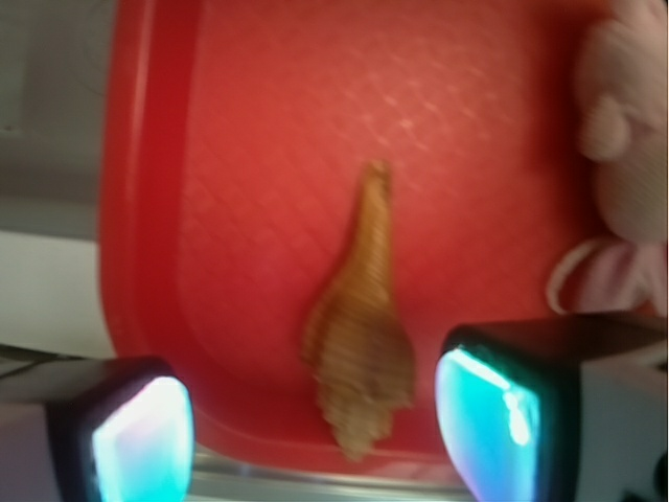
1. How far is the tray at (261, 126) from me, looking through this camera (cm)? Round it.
10 centimeters.
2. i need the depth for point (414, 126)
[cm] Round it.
10 centimeters from the camera.
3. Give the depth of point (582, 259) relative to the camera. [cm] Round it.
Close to 11 centimeters.
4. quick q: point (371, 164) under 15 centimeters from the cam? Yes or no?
Yes.
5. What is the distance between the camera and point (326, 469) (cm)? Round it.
Roughly 10 centimeters.
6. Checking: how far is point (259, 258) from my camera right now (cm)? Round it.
It's about 11 centimeters away.
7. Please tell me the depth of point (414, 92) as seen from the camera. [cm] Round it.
About 10 centimeters from the camera.
